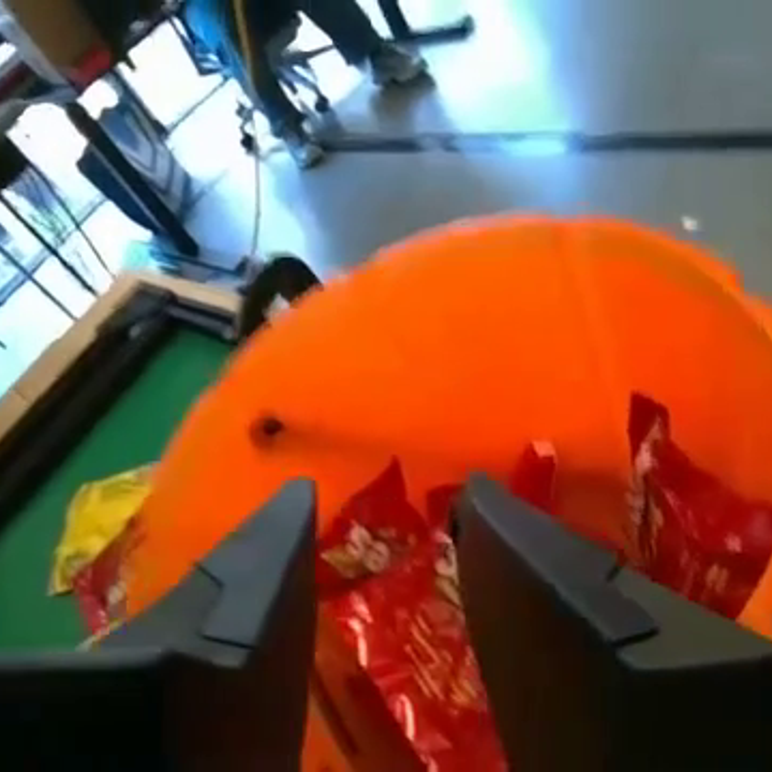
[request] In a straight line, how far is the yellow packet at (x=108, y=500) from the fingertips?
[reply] 0.380 m
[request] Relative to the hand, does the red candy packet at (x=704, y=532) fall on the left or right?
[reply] right
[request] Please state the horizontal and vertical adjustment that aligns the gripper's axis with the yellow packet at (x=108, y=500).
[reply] left 0.154 m and down 0.173 m
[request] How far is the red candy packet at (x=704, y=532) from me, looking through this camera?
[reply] 0.197 m
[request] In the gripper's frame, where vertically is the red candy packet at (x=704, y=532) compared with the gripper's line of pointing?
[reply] down 0.053 m
